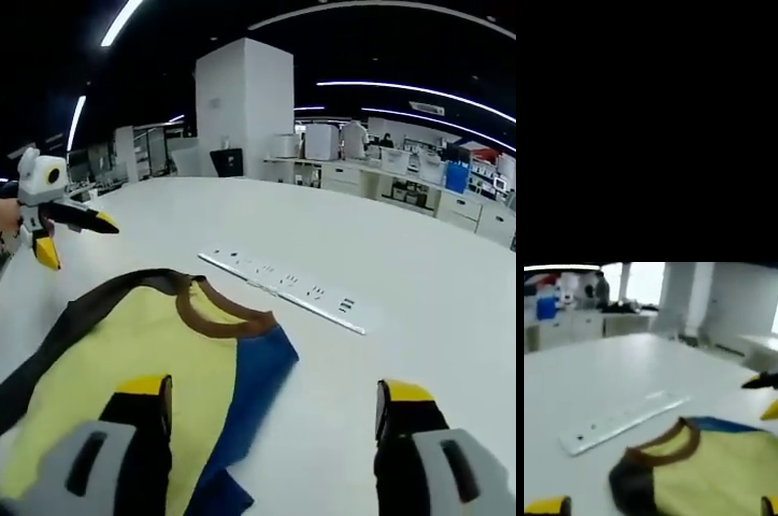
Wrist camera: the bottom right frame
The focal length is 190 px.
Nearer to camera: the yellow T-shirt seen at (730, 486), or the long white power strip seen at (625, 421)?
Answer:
Should be the yellow T-shirt.
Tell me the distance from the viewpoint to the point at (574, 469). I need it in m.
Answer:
Roughly 0.224 meters from the viewpoint.
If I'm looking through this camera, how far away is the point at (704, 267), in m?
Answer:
Roughly 3.571 meters from the viewpoint.
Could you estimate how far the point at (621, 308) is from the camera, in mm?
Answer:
2538 millimeters, roughly.
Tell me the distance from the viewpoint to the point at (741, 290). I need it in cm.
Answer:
That's 379.8 centimeters.
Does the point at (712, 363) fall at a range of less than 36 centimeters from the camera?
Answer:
no
